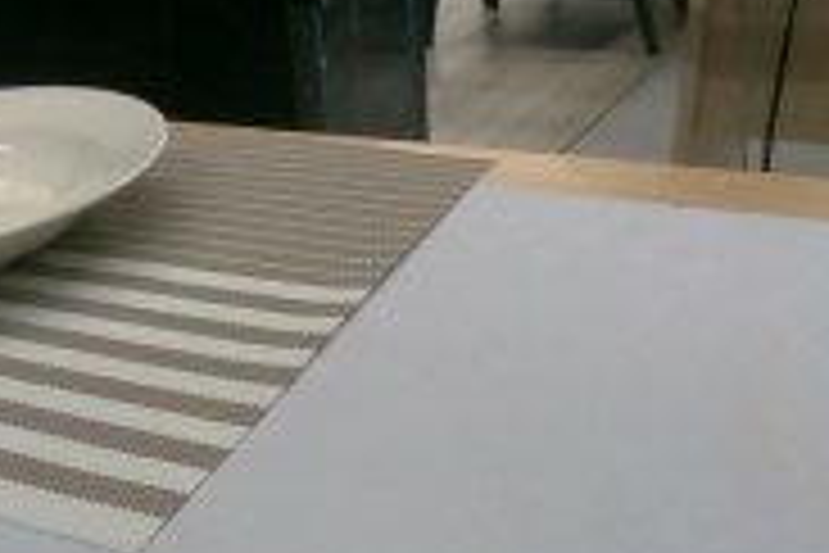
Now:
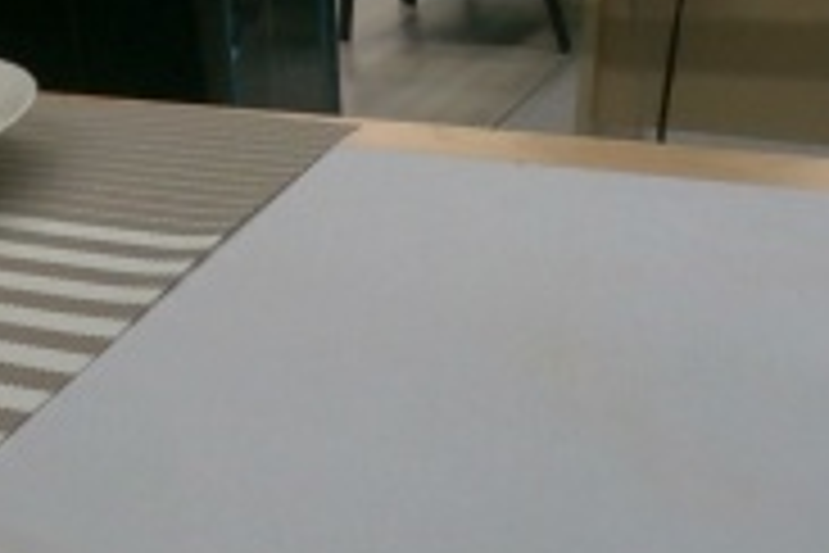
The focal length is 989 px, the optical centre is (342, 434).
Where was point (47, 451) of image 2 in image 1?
[211, 537]
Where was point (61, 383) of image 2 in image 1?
[217, 457]
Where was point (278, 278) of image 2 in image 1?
[435, 339]
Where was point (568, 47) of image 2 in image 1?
[657, 51]
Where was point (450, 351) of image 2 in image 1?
[637, 429]
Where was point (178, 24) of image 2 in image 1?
[270, 37]
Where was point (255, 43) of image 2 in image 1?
[341, 51]
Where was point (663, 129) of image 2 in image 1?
[770, 139]
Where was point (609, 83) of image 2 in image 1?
[712, 93]
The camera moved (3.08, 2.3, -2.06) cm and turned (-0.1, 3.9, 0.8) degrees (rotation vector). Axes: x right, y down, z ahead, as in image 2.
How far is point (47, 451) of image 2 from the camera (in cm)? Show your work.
In image 1: (211, 537)
Lens distortion: small
Corrected for the turn = (211, 537) rotated by (0.1, -3.9, -0.8) degrees = (143, 539)
Parallax in x = 143 - 47 = 96 px
Pixels from centre = 143 - 342 = -199 px
Depth = (focal length × move right - pixels from centre × move ahead) / parallax = (989 × 3.08 - (-199) × (-2.06)) / 96 = (3046.12 - 409.94) / 96 = 2636.18 / 96 = 27.5 cm
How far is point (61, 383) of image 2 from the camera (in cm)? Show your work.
In image 1: (217, 457)
Lens distortion: small
Corrected for the turn = (217, 457) rotated by (0.1, -3.9, -0.8) degrees = (148, 458)
Parallax in x = 148 - 61 = 87 px
Pixels from centre = 148 - 342 = -194 px
Depth = (focal length × move right - pixels from centre × move ahead) / parallax = (989 × 3.08 - (-194) × (-2.06)) / 87 = (3046.12 - 399.64) / 87 = 2646.48 / 87 = 30.4 cm
